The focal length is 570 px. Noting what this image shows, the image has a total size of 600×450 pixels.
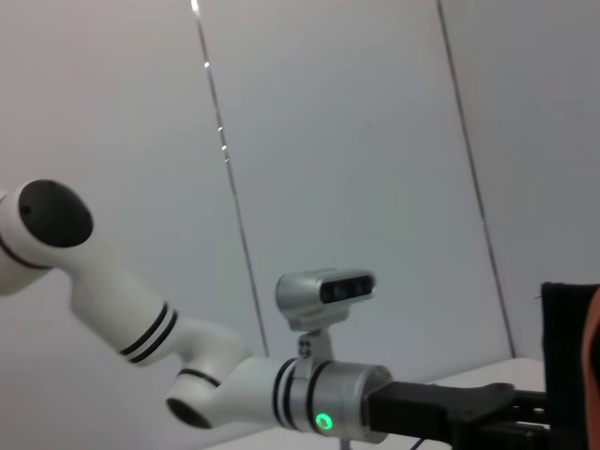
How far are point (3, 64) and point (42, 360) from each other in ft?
1.355

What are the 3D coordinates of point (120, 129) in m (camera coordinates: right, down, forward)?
(-0.267, -0.139, 0.821)

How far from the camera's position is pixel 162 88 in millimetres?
834

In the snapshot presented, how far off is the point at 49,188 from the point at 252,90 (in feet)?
1.445

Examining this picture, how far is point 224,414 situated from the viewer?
50.7cm

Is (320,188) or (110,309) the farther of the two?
(320,188)

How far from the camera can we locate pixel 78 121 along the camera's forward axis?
809mm

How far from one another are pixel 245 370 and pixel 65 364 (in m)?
0.415

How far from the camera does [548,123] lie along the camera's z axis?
0.736 meters

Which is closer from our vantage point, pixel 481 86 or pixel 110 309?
pixel 110 309

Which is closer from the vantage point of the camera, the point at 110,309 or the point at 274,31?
the point at 110,309

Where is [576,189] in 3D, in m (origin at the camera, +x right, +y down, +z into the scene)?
(0.337, -0.046, 0.716)

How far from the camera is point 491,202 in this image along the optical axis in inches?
35.07

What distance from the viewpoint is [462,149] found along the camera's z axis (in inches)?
36.54

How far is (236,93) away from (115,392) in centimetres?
47.0

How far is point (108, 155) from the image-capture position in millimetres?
817

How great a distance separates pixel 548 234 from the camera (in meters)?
0.782

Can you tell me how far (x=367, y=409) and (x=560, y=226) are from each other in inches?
17.99

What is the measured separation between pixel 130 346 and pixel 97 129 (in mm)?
416

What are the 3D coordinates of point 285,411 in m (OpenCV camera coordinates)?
(-0.017, 0.152, 0.469)

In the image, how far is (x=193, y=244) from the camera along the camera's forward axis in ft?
2.756
